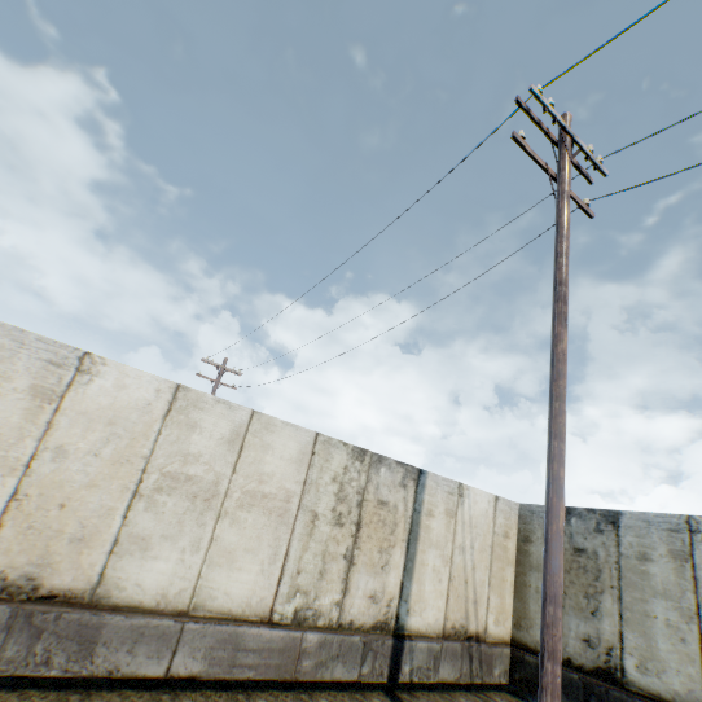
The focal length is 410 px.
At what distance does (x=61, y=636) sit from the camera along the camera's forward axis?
16.2 ft

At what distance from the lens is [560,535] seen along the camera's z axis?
454 cm

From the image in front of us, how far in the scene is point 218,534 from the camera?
6.12 metres

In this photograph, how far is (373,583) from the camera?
7251mm

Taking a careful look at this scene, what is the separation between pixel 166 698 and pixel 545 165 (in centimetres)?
943

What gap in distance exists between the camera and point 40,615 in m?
4.89

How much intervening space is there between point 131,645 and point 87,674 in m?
0.47

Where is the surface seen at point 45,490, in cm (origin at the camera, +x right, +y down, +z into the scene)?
(-370, 172, 522)

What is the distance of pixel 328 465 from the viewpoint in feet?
24.0

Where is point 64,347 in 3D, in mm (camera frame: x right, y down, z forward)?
(-3760, -19, 5681)

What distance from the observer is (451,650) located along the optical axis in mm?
7745

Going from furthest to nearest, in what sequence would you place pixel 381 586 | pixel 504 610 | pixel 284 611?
pixel 504 610 → pixel 381 586 → pixel 284 611

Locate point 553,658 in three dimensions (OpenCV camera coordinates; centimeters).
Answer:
(208, 317, 406)

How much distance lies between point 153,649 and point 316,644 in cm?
240

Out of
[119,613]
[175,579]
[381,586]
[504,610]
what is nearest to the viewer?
[119,613]

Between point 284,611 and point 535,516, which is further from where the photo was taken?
point 535,516

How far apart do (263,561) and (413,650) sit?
346 centimetres

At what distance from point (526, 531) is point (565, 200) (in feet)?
23.8

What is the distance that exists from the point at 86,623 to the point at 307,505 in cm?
315

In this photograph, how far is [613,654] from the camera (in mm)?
7067

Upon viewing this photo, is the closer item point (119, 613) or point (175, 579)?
point (119, 613)

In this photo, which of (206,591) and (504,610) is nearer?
(206,591)

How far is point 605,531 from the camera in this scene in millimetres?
7979
